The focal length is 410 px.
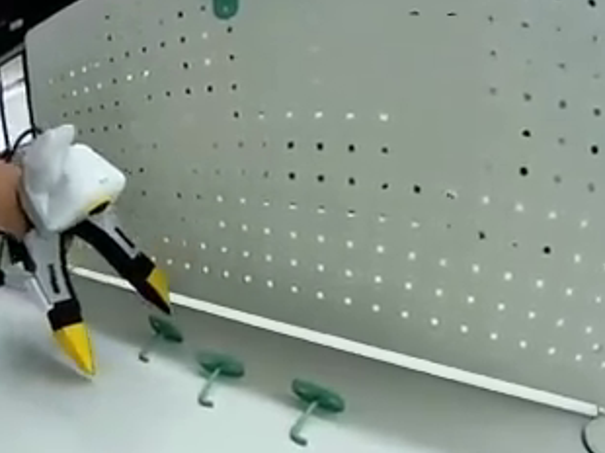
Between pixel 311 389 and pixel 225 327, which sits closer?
pixel 311 389

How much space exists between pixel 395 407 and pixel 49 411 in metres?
0.281

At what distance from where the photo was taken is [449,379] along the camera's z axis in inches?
12.65

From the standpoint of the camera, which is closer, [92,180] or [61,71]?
[92,180]

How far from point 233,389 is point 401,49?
0.291 m

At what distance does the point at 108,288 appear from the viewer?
19.28 inches

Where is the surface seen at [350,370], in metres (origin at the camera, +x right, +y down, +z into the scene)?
(0.043, 0.120, 0.337)

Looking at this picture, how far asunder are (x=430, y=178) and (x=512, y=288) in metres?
0.101

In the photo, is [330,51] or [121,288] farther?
[121,288]

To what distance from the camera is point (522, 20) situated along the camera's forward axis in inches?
8.98

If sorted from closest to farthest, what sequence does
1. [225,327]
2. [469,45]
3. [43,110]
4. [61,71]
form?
[469,45]
[225,327]
[61,71]
[43,110]

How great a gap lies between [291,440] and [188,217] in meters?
0.243

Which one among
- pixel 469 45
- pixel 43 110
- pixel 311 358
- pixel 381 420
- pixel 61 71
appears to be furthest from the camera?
pixel 43 110

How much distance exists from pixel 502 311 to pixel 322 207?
16.6 centimetres

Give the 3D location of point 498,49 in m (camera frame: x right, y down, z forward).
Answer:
(0.137, -0.125, 0.243)

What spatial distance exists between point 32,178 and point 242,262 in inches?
8.20

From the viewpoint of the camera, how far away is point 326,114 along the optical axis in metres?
0.314

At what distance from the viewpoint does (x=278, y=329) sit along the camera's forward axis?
1.297 ft

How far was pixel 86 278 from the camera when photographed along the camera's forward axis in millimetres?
521

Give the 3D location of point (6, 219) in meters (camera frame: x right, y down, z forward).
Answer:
(-0.251, -0.017, 0.291)

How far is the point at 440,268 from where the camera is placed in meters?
0.307

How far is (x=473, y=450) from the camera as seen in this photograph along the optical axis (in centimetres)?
24.5

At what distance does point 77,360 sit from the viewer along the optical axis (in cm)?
29.4
